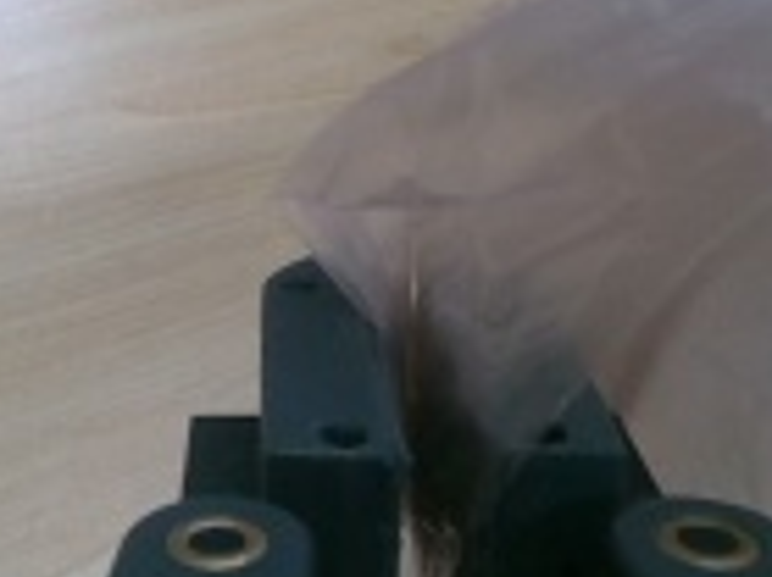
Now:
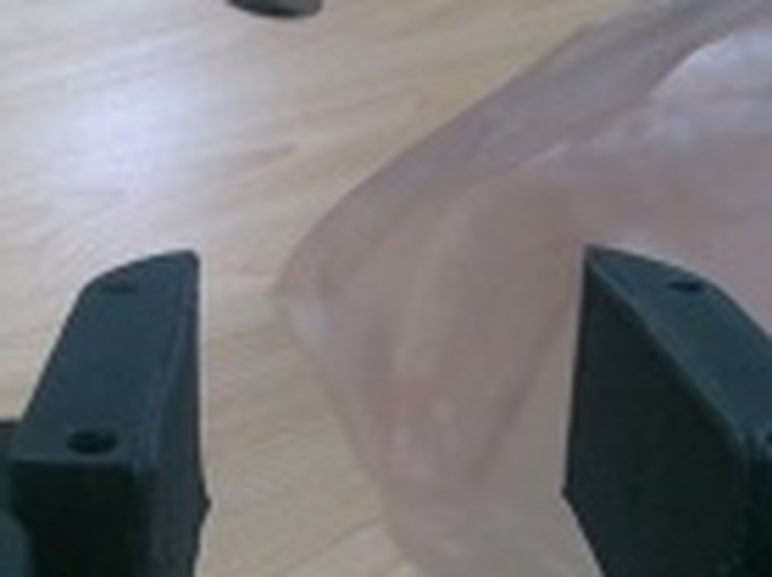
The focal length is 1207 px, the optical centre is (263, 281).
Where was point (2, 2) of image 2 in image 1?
out of view
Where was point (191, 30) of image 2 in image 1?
out of view
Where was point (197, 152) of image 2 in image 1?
out of view
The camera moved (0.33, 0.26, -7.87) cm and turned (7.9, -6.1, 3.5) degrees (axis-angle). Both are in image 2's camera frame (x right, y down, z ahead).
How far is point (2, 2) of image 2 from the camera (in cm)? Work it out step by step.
Match in image 1: out of view, so can't triangulate
Estimated depth: about 47.4 cm
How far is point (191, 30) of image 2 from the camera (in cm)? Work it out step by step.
Match in image 1: out of view, so can't triangulate
Estimated depth: about 48.7 cm
